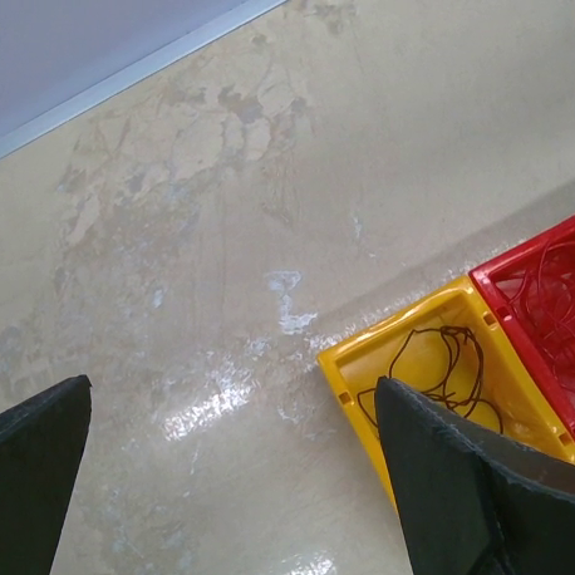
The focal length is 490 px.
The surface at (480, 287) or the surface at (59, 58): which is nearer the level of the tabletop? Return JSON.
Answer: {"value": "surface at (59, 58)"}
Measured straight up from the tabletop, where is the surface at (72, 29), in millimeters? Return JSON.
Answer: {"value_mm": 53}
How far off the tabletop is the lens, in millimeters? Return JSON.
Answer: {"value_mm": 421}
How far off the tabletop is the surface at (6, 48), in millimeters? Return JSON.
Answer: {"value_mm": 68}
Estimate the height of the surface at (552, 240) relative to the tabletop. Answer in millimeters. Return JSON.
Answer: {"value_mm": 78}
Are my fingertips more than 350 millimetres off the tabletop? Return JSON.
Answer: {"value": false}
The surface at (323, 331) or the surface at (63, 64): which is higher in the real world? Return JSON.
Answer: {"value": "surface at (63, 64)"}
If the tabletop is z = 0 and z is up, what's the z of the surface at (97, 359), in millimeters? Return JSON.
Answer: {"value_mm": 0}
